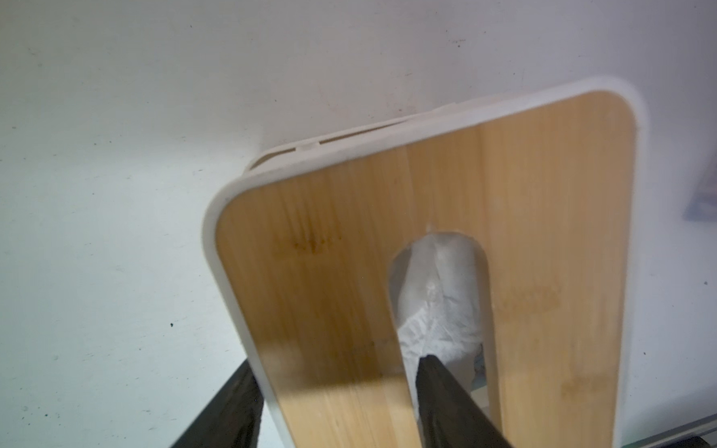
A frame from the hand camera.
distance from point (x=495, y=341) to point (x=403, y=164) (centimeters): 6.4
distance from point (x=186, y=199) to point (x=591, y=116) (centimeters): 19.2
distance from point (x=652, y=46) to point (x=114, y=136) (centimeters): 35.7
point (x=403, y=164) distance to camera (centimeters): 7.5
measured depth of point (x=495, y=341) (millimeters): 94
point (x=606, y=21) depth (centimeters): 18.7
